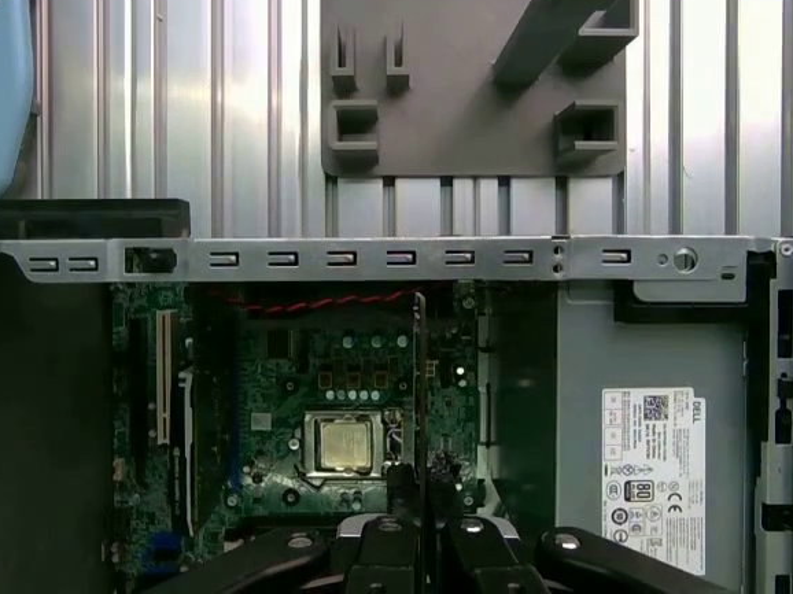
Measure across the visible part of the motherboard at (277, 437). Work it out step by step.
Physical size ≈ 24.2 cm
Edge pixels: (114, 438), (477, 436)
Size in pixels = √((477 − 114)² + (438 − 436)²) = 363 px
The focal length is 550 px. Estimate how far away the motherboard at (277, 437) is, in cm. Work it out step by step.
Distance = focal length × physical size / size in pixels = 550 × 24.2 / 363 = 36.7 cm
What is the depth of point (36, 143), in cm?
36.9
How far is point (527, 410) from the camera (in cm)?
26.8
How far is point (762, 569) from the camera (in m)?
0.213
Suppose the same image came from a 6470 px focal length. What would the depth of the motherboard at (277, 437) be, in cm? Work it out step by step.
Distance = focal length × physical size / size in pixels = 6470 × 24.2 / 363 = 431.3 cm
